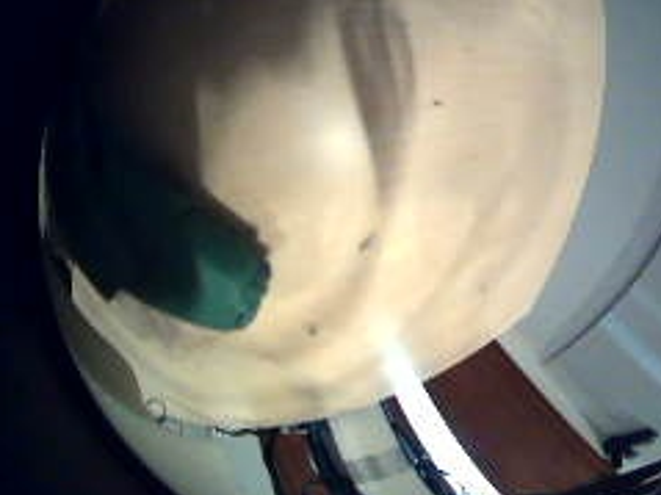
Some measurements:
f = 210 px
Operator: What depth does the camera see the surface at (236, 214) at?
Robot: about 65 millimetres
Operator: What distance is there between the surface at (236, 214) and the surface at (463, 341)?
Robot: about 235 millimetres
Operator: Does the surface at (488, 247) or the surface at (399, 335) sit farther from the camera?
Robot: the surface at (399, 335)
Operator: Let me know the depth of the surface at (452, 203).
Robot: about 72 millimetres
